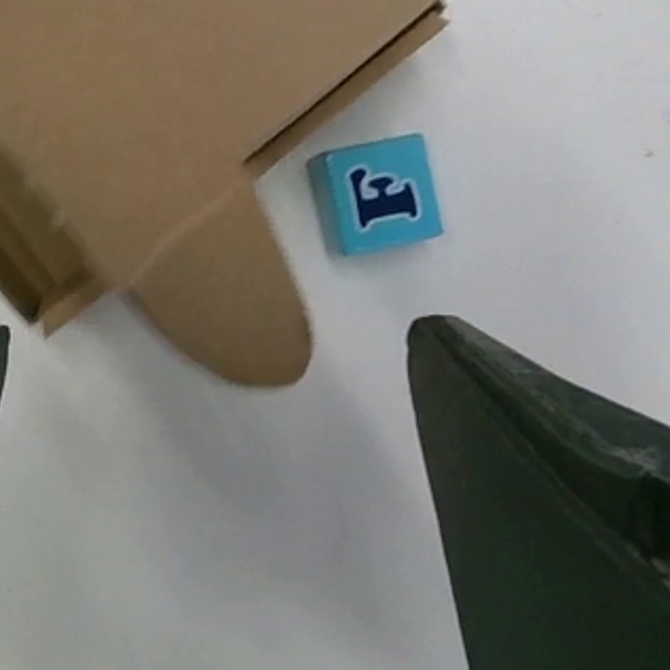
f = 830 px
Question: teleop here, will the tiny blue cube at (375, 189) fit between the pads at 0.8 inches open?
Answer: Nope

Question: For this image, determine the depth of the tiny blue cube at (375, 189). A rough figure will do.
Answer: 22 centimetres

